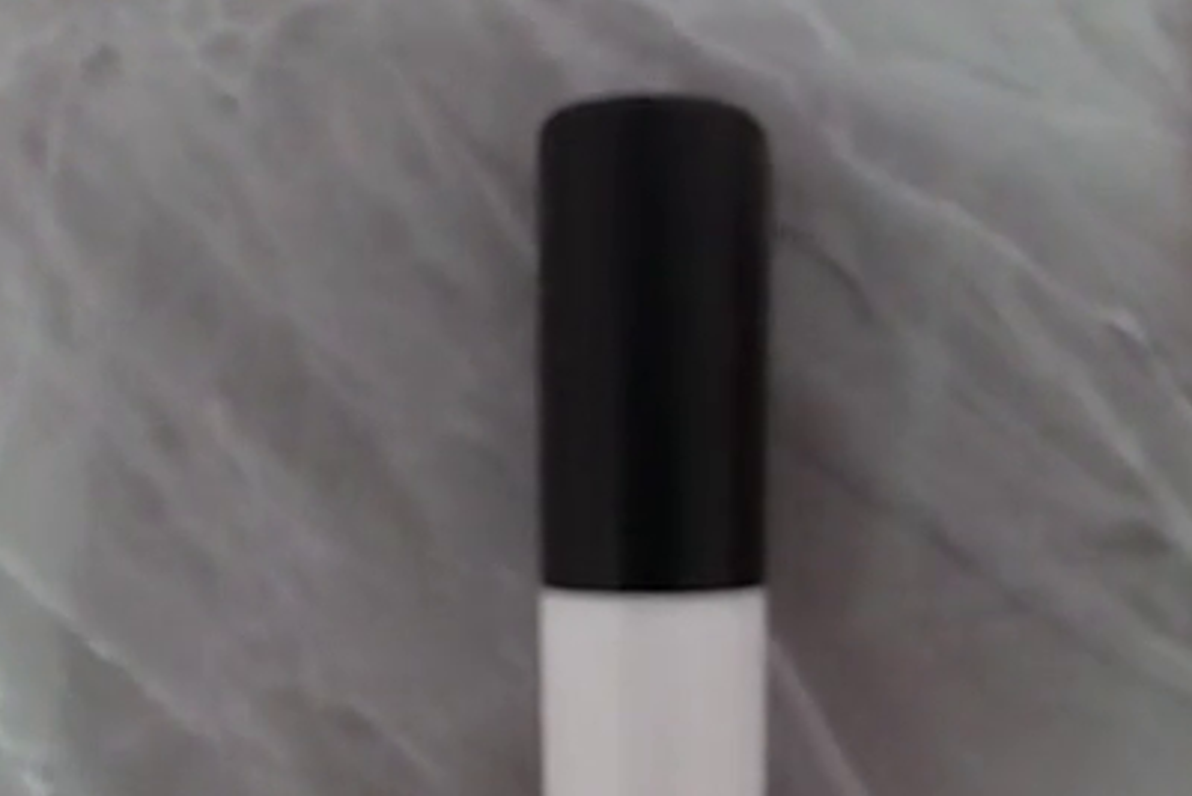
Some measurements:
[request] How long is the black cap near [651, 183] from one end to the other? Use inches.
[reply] 1.2 inches
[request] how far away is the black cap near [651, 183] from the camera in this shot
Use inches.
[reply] 2.9 inches
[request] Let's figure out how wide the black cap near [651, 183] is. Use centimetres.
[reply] 1.4 centimetres
